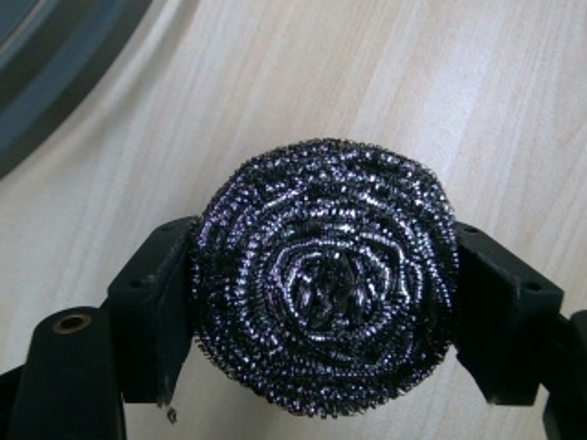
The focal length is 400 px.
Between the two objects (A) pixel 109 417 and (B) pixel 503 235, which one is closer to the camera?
(A) pixel 109 417

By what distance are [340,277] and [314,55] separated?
0.339 ft

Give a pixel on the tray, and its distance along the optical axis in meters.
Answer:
(0, 83), 0.104 meters

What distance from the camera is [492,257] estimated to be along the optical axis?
8.1cm

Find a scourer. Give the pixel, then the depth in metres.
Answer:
(323,275), 0.079 metres

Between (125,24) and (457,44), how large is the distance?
12.5 cm

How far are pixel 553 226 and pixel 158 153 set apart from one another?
0.153 metres

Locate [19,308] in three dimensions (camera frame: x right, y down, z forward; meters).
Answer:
(-0.098, 0.032, 0.137)

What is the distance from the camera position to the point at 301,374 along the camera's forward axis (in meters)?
0.081

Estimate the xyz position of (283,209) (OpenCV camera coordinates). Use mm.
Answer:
(-2, -2, 79)

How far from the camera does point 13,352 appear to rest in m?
0.137

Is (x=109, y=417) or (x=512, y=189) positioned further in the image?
(x=512, y=189)

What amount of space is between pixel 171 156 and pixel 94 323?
0.090 m

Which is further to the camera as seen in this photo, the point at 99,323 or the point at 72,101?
the point at 72,101

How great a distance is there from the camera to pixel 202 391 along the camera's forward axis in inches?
5.60

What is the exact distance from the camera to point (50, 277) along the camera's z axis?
139 mm

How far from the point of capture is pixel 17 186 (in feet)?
0.455

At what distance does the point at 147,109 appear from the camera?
144 mm

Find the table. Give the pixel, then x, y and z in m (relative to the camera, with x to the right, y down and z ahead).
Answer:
(485,110), at (0.074, -0.042, 0.157)

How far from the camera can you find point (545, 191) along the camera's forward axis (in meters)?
0.157
